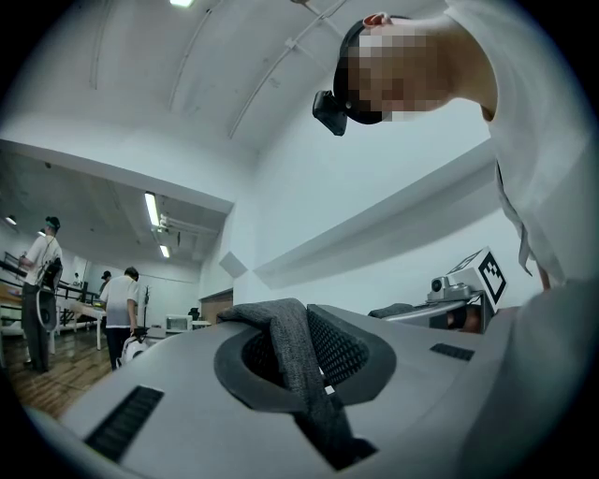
[request] How far is the spot at pixel 409,232 from me, looking through this camera?
[reply] About 17.8 in from the camera.
[request] how much further back is the spot at pixel 252,248 compared to the spot at pixel 429,289
[reply] 32.6 in, approximately.
[request] Tell me how far into the scene the spot at pixel 427,246 sits, measured from the camera.
[reply] 15.5 in from the camera.
[request] Depth to the spot at pixel 304,270, please.
[reply] 33.3 in, roughly.
[request] please estimate depth for the spot at pixel 418,220
[reply] Depth: 17.0 in.
